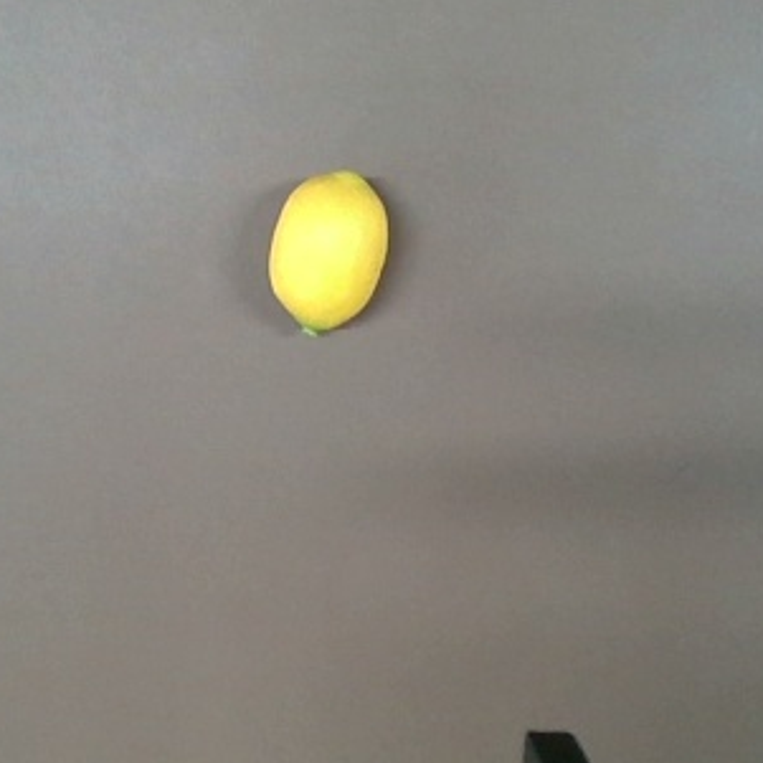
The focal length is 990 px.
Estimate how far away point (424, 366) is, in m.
0.59
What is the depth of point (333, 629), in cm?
62.3
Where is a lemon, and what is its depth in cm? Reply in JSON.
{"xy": [330, 239], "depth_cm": 51.8}
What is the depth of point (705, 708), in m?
0.62
